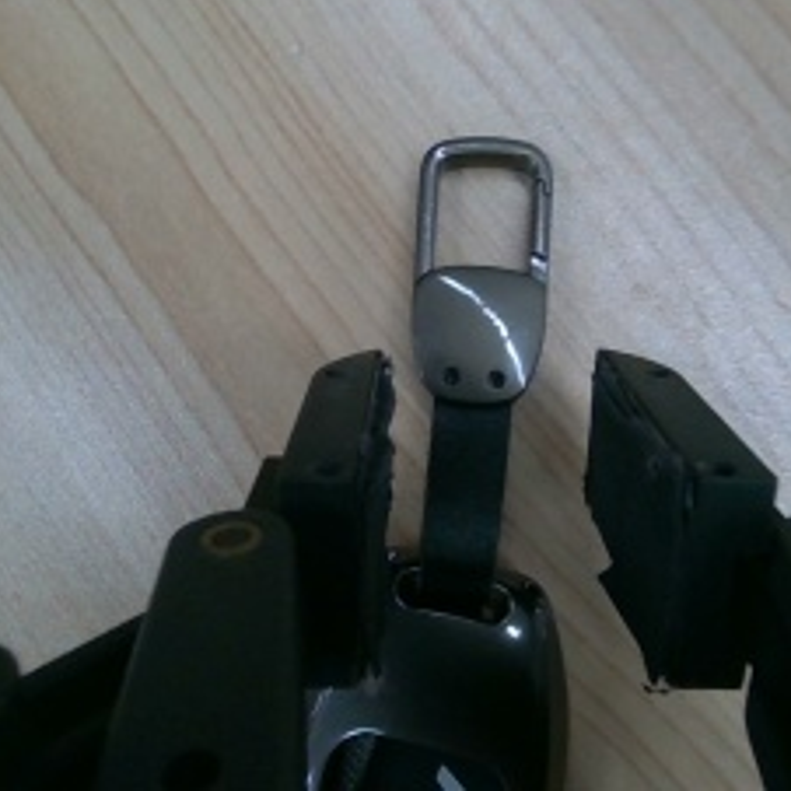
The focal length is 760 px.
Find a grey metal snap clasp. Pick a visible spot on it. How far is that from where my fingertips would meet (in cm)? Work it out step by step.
Where the fingertips would meet: at (485, 414), depth ≈ 11.2 cm
Grey metal snap clasp: at (474, 302), depth ≈ 11.5 cm
Forward = object depth - fingertip depth = 11.5 - 11.2 = 0.3 cm
Right of the fingertips ≈ -0.2 cm
Down from the fingertips ≈ -1.7 cm
Total distance = √(forward² + right² + down²) = √(0.3² + (-0.2)² + (-1.7)²) = 1.7 cm
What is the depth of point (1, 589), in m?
0.128
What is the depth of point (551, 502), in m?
0.122
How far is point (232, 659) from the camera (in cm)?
5.4
